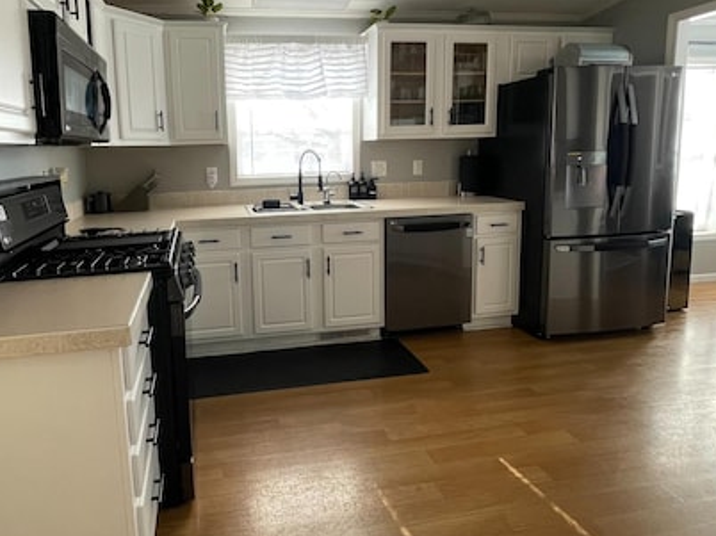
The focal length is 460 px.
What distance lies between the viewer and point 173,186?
324 centimetres

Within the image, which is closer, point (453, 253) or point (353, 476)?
point (353, 476)

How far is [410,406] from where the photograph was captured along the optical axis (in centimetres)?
256

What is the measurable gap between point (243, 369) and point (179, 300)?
1354mm

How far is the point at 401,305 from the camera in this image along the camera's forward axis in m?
3.30

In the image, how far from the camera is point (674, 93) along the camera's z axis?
326cm

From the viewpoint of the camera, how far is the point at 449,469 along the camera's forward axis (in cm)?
213

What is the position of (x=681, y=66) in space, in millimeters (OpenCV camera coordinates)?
(2135, -1390, 3355)

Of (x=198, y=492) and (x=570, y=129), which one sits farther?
(x=570, y=129)

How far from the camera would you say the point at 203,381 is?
2705 millimetres

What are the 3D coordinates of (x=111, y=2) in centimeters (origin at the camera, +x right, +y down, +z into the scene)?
(-174, -187, 281)

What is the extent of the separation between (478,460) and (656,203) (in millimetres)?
2300

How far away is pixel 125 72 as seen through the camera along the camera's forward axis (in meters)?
2.42

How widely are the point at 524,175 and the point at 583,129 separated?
17.9 inches

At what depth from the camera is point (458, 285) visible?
340 centimetres

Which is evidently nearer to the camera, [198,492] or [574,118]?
[198,492]

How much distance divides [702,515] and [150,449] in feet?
6.47

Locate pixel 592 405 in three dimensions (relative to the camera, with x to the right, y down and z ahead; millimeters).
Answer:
(1154, 669, 2700)

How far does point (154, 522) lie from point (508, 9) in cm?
420

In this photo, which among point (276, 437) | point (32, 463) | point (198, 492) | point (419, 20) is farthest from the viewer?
point (419, 20)

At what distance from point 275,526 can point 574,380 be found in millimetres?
1949

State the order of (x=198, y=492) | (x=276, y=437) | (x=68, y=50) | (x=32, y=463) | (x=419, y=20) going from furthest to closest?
(x=419, y=20), (x=276, y=437), (x=198, y=492), (x=68, y=50), (x=32, y=463)

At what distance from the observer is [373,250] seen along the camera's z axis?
3.16m
